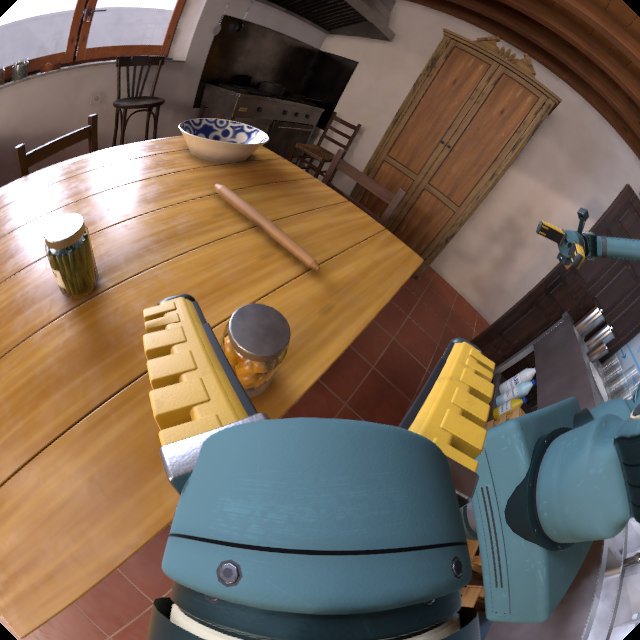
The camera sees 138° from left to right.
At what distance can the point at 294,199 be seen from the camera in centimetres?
71.3

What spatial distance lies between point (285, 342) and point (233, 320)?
2.31 inches

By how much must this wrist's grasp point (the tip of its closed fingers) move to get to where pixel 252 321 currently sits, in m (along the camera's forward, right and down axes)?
(0.154, -0.072, -0.009)

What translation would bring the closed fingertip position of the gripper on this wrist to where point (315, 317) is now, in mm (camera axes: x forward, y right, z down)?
(353, -10, -15)

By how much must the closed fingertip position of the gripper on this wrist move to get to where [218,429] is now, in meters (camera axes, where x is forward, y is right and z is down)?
(-0.064, -0.025, 0.014)

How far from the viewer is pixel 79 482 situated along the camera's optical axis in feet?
0.566

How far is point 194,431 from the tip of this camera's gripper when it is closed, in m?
0.073

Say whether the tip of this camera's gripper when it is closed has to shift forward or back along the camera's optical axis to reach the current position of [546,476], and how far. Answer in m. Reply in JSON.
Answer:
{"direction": "forward", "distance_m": 0.055}

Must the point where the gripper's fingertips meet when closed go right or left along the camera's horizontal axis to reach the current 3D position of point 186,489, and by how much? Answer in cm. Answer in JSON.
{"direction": "left", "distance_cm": 2.8}

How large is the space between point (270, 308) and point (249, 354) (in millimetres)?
63

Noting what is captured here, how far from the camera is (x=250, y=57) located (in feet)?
5.180

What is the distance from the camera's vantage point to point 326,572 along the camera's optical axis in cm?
2.3

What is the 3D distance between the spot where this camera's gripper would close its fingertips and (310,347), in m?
0.312

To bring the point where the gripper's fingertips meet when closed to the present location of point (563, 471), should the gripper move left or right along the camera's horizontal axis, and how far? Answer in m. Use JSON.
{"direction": "right", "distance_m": 0.240}

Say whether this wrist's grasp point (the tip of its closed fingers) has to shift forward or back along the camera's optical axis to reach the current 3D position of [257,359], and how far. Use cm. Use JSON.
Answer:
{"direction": "forward", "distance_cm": 14.0}

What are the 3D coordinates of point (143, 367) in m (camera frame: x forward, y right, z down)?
(0.295, -0.234, 0.063)

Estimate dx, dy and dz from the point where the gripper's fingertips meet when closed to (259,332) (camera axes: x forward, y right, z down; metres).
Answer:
(0.150, -0.064, 0.002)

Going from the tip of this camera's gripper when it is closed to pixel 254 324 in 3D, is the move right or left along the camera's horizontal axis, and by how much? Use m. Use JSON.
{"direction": "left", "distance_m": 0.070}

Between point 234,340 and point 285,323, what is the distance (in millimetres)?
61

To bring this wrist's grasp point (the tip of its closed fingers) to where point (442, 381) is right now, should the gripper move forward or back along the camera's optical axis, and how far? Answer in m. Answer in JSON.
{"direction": "back", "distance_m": 0.033}
